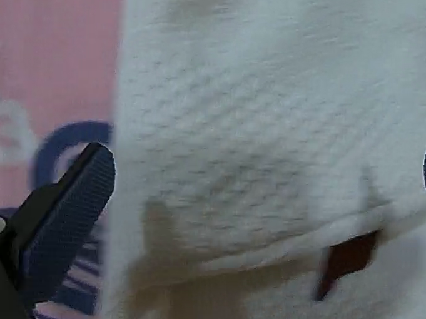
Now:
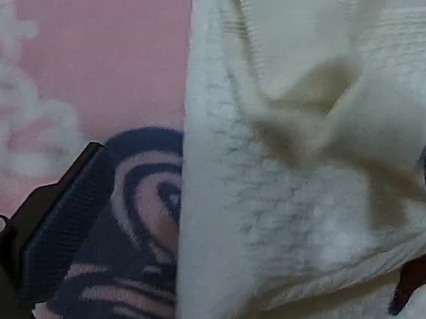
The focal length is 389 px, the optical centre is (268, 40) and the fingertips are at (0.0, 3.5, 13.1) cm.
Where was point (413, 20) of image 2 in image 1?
[339, 15]
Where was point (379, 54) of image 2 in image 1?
[298, 50]
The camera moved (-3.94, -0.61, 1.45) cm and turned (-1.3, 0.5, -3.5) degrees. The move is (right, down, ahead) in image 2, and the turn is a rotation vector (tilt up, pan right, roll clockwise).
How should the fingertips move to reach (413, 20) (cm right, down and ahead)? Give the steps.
Match in image 1: (339, 15)
Lens distortion: too large to triangulate
Depth by eye ≈ 18.0 cm
Right of the camera ≈ 7.1 cm
Down from the camera ≈ -1.0 cm
From the fingertips = (right, down, depth) - fingertips = (7.1, -1.0, 18.0) - (0.0, 3.5, 13.1) = (7.1, -4.5, 4.9) cm
Would the fingertips close on that exact spot? no
